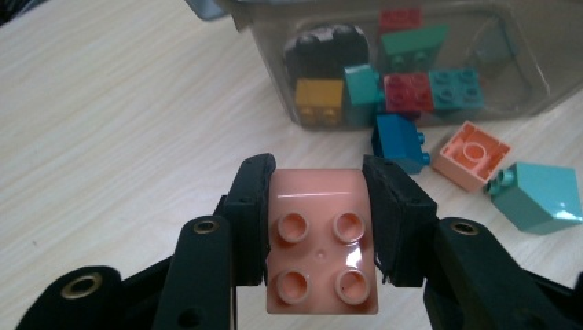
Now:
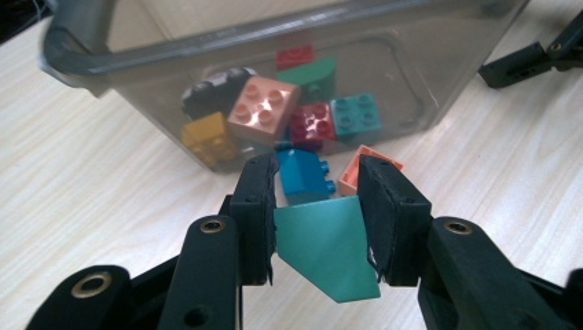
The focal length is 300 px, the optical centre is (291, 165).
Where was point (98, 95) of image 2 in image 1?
[240, 28]
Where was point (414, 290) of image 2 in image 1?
hidden
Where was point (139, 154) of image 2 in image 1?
[226, 100]
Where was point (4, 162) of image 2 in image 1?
[98, 91]
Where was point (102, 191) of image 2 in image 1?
[189, 131]
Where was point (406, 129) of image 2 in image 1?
[514, 112]
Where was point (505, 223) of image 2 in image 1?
out of view
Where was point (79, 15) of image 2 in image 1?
out of view
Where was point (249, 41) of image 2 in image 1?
out of view
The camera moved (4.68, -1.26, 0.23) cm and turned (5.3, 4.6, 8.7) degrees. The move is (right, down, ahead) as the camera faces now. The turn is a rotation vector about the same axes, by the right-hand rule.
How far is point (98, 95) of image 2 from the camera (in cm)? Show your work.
Same point in image 1: (240, 28)
Lens distortion: small
Without the rotation = (240, 28) rotated by (-5.3, -4.6, -8.7) degrees = (199, 69)
Shift in x = 199 − 98 = 101 px
Pixels from centre = 199 − 291 = -92 px
Depth = (focal length × move right − pixels from centre × move ahead) / shift = (300 × 4.68 − (-92) × 0.23) / 101 = (1404 − (-21.16)) / 101 = 1425.16 / 101 = 14.1 cm
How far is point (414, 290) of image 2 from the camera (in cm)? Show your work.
Same point in image 1: hidden, so can't triangulate
Depth ≈ 17.8 cm
